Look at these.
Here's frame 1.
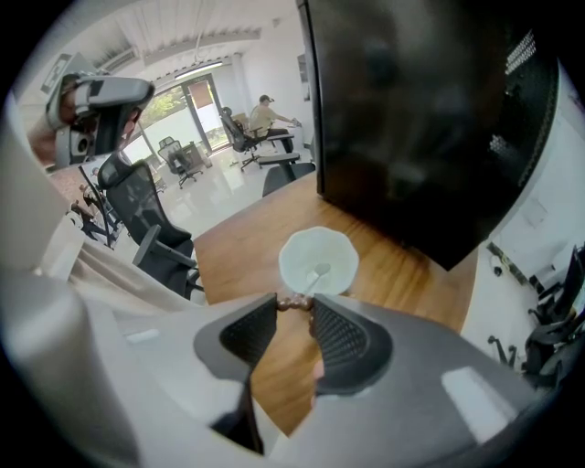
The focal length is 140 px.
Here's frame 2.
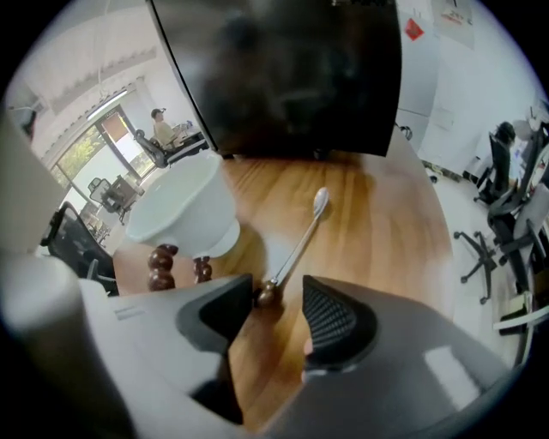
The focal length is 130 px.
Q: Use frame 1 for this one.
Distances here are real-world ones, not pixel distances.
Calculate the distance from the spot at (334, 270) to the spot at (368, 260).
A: Close to 109 millimetres.
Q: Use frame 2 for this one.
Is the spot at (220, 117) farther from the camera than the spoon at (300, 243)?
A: yes
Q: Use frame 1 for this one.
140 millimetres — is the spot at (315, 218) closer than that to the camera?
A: no
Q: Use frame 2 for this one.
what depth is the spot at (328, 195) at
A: It's about 144 millimetres away.
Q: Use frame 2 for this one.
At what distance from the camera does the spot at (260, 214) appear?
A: Approximately 164 millimetres.
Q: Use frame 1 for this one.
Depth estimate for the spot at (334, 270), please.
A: The spot at (334, 270) sits about 187 millimetres away.
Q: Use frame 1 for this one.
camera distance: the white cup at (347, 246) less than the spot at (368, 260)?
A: yes
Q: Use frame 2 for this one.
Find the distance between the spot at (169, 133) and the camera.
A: 1618 millimetres.
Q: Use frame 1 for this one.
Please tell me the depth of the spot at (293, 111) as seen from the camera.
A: I'd estimate 2374 millimetres.
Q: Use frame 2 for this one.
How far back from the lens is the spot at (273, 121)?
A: 180 millimetres.
